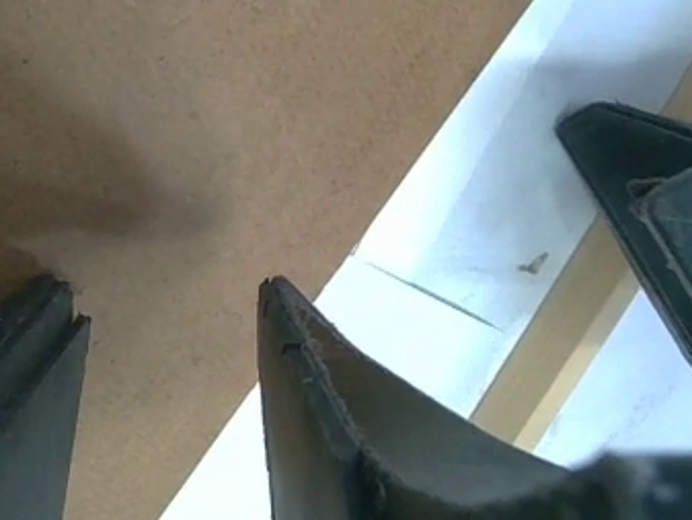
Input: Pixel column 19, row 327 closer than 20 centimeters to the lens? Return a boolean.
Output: true
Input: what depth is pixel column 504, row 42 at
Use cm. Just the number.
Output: 19.0
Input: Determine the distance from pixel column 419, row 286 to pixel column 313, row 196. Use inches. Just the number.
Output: 2.2
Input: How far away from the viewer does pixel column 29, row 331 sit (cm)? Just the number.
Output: 11.0
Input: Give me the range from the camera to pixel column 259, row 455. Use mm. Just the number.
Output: 216
